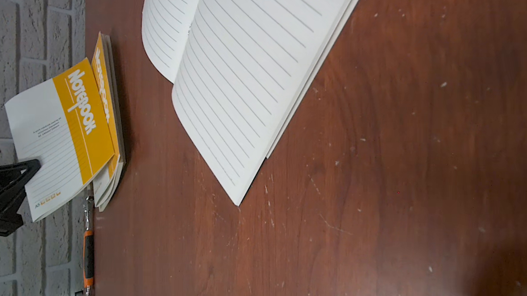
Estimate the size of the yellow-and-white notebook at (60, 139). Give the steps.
Real size ~ 17.0 cm
Edge pixels: (45, 81), (76, 195)
Size in pixels = sqrt((76 - 45)**2 + (195 - 81)**2) = 118 px
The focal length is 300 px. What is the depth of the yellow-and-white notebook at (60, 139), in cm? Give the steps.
Depth = focal length * real size / size in pixels = 300 * 17.0 / 118 = 43.2 cm
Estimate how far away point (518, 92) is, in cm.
9.0
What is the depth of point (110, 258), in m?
0.454
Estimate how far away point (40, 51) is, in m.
0.636
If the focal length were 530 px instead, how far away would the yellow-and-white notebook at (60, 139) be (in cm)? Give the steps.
Depth = focal length * real size / size in pixels = 530 * 17.0 / 118 = 76.4 cm
